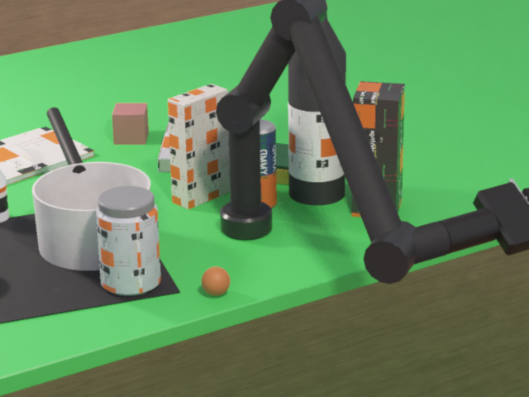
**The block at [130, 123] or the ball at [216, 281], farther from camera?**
block

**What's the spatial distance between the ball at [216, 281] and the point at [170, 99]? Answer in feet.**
1.2

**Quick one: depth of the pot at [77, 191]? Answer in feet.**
7.6

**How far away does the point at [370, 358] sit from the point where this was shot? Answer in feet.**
10.8

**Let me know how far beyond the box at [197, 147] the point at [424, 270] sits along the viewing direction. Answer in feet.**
4.2

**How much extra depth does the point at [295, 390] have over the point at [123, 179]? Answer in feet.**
2.9

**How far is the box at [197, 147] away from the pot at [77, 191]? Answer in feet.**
0.6

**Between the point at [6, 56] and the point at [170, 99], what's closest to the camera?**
point at [170, 99]

